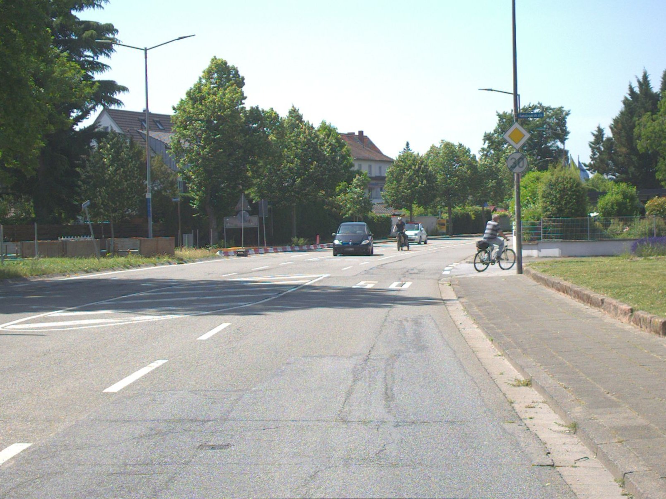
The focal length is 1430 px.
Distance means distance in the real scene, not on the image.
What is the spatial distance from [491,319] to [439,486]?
14.0 m

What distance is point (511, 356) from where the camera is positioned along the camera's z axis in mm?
16435

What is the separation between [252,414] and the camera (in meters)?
11.2

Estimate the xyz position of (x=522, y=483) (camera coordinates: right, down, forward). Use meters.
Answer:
(1.10, 1.35, 8.30)

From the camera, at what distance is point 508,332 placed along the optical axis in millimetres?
19051

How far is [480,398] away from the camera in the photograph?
12194mm

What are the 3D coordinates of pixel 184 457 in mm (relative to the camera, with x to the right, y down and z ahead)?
(-951, 1322, 9140)

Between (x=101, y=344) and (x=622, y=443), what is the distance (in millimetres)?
9684

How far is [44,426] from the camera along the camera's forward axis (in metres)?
10.6

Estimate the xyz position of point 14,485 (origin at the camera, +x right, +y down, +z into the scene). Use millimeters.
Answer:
(-1832, 1347, 8239)

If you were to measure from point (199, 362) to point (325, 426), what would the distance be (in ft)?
17.1

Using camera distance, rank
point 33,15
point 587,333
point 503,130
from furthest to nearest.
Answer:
point 503,130 > point 33,15 > point 587,333

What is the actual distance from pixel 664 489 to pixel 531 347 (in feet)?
28.6

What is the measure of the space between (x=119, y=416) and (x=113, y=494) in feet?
10.5

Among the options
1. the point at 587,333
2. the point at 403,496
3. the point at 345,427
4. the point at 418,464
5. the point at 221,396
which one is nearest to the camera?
the point at 403,496

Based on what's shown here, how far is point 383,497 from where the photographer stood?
25.9ft

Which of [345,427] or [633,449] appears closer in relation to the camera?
[633,449]

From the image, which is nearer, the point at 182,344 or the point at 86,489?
the point at 86,489

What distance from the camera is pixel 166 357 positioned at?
1609 centimetres

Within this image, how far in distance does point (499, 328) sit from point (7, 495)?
12.7 meters

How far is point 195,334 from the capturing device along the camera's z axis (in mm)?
19557

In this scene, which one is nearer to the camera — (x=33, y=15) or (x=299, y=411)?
(x=299, y=411)

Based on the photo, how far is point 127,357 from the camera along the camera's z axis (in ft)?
52.8
